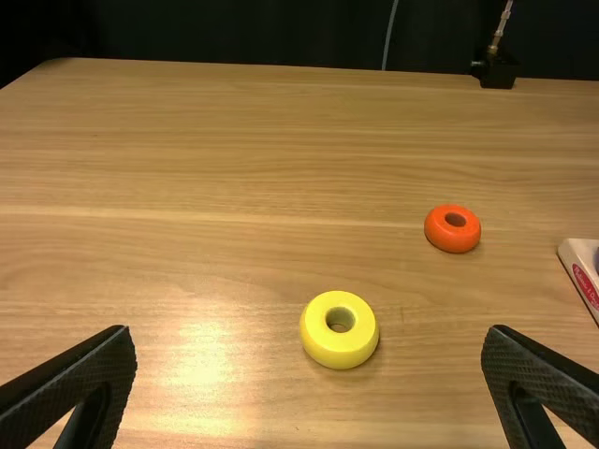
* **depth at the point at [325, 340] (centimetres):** 21.0
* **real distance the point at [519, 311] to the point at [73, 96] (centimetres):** 55.2
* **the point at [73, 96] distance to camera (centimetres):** 47.5
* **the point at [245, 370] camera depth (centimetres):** 21.6
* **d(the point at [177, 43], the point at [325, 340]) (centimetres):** 54.2
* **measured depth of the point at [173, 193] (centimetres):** 33.6
